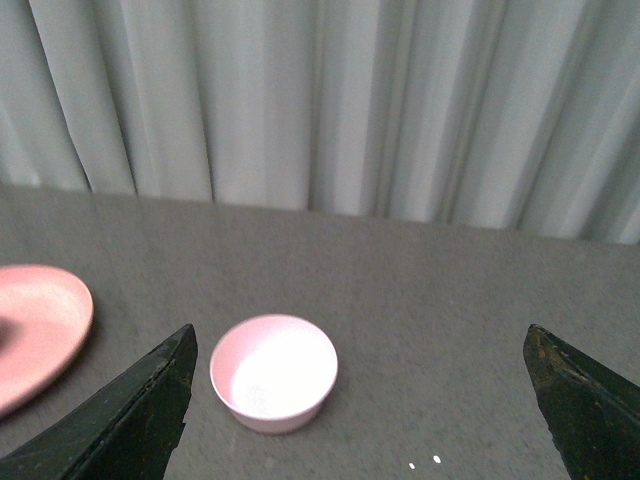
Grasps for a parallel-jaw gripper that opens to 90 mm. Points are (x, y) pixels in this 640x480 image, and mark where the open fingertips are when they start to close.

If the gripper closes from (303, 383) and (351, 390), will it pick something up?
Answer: Yes

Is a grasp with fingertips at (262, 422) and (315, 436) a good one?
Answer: No

